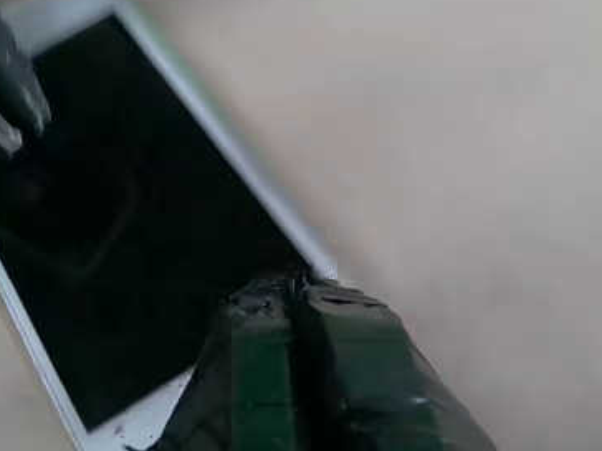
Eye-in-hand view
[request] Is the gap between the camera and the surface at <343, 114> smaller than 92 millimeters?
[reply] No
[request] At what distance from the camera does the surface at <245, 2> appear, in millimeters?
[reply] 152 millimeters
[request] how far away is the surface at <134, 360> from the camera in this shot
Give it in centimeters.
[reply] 11.9 centimeters
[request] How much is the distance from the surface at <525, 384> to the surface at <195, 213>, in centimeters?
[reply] 6.9 centimeters
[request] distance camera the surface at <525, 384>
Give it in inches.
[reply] 4.6 inches
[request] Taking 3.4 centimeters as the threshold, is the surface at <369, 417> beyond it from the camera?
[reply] Yes
